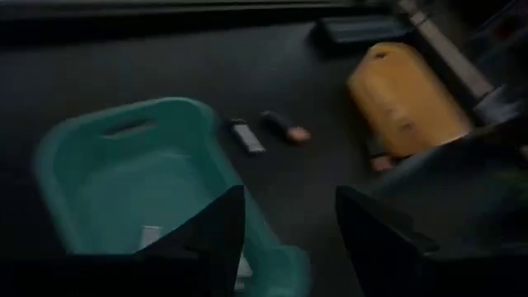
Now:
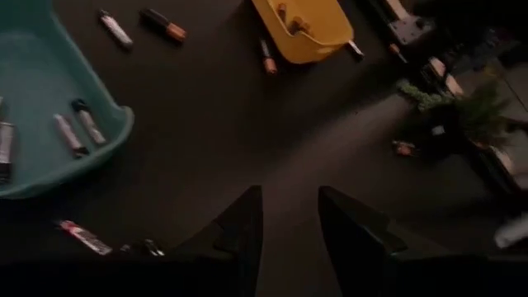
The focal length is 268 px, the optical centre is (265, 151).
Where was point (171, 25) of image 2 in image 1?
[292, 128]
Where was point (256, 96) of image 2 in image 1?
[371, 197]
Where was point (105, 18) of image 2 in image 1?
[238, 127]
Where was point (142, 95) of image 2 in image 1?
[271, 206]
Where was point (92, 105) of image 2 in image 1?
hidden
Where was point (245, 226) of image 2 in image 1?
on the gripper
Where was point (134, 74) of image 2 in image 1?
[263, 183]
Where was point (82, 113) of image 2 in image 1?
hidden
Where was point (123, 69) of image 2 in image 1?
[252, 179]
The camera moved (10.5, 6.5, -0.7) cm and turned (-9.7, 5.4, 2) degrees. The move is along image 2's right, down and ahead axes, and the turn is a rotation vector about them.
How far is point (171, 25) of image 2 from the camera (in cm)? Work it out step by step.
Match in image 1: (292, 128)
Lens distortion: small
With the camera's turn undone = (292, 128) rotated by (9.7, -5.4, -2) degrees = (265, 81)
Disparity in x = 265 − 171 = 94 px
Pixels from centre = 265 − 265 = 0 px
Depth = (focal length × move right − pixels from centre × move ahead) / disparity = (268 × 10.5 − 0 × (-0.7)) / 94 = (2814 − 0) / 94 = 2814 / 94 = 29.9 cm
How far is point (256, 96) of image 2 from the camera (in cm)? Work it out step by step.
Match in image 1: (371, 197)
Lens distortion: small
With the camera's turn undone = (371, 197) rotated by (9.7, -5.4, -2) degrees = (342, 147)
Disparity in x = 342 − 256 = 86 px
Pixels from centre = 342 − 265 = 77 px
Depth = (focal length × move right − pixels from centre × move ahead) / disparity = (268 × 10.5 − 77 × (-0.7)) / 86 = (2814 − (-53.9)) / 86 = 2867.9 / 86 = 33.3 cm
